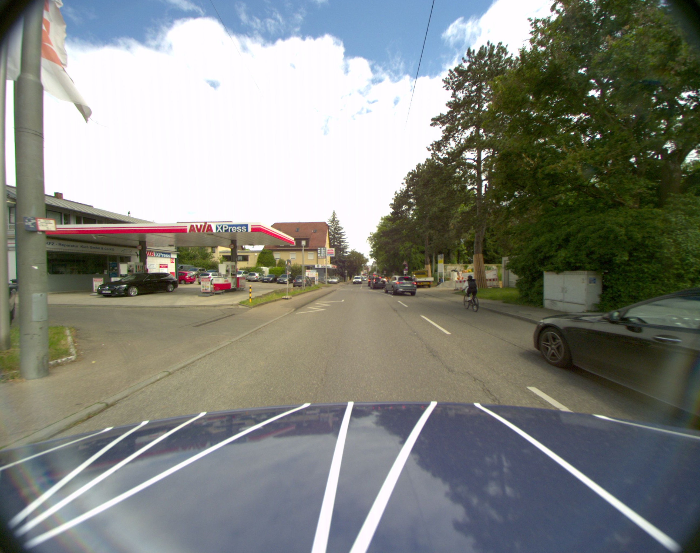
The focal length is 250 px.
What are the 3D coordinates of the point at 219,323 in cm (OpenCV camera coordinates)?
(-486, 164, 908)

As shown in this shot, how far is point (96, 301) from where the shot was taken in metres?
13.5

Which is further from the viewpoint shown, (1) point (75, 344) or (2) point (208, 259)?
(2) point (208, 259)

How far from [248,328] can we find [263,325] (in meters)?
0.66

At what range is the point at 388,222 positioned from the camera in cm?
5347

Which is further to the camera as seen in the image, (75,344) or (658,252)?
(658,252)

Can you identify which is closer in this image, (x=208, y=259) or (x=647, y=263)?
(x=647, y=263)

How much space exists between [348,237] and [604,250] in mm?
63946

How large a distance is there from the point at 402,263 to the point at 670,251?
43.0 m

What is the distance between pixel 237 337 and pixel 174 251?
26.1m

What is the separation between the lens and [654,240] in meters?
7.00

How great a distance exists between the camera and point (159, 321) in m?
8.92

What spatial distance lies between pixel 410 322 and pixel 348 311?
4.15 metres

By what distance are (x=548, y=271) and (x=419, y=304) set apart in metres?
5.98

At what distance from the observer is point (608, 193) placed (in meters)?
8.46

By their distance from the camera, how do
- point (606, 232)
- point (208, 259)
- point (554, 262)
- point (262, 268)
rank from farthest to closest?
point (208, 259)
point (262, 268)
point (554, 262)
point (606, 232)

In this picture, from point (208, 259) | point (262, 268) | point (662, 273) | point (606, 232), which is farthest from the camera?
point (208, 259)

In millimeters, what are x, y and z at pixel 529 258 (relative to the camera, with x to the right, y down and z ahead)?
(7958, -929, 10988)

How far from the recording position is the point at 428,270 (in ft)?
125

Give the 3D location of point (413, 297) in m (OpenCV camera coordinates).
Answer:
(4.81, 1.38, 18.92)

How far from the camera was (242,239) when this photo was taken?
58.1 feet

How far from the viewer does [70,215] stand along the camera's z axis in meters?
17.5

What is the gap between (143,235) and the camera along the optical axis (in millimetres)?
15274
